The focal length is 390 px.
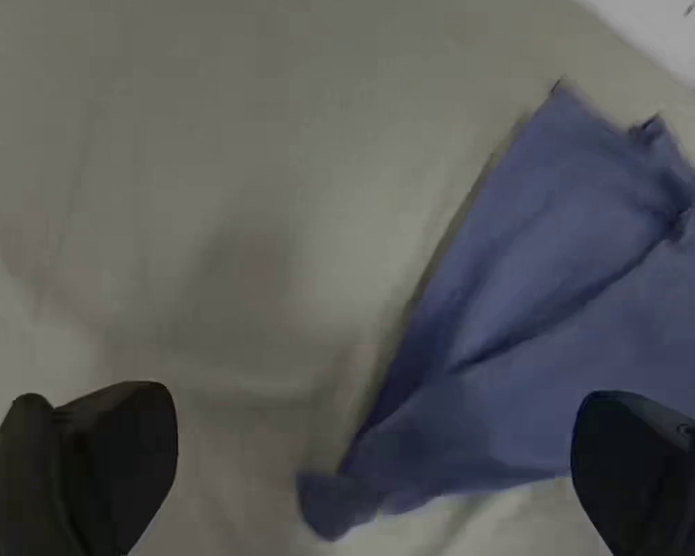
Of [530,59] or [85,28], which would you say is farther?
[530,59]

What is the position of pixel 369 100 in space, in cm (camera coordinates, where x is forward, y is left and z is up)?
(26.4, -1.5, 12.8)

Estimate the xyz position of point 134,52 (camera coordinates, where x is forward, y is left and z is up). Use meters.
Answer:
(0.224, 0.158, 0.154)

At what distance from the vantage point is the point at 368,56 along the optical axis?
0.950ft

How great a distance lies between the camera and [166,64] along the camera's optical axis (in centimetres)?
22.7

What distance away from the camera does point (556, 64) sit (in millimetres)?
415

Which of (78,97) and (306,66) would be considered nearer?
(78,97)

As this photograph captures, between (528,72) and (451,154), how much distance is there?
218 mm

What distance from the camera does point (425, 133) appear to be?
0.266 m

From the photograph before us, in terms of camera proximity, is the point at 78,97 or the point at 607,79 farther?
the point at 607,79

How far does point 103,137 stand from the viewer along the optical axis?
0.643ft

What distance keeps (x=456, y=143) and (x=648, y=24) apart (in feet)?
3.530

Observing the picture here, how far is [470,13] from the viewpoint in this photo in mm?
410

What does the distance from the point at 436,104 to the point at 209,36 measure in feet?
0.618

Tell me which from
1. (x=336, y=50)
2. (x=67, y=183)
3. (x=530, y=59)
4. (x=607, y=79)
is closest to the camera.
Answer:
(x=67, y=183)

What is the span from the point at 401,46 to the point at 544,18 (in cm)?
43.9

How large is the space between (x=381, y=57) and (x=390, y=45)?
0.029m

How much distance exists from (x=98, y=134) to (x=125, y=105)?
0.027m

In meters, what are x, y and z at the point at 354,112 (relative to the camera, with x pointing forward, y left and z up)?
(0.255, -0.004, 0.114)

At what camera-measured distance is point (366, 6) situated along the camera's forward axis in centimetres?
33.5

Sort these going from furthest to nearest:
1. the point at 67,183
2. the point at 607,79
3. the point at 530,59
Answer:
the point at 607,79, the point at 530,59, the point at 67,183

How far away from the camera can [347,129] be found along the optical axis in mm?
247

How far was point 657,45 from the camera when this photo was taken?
76.7 centimetres
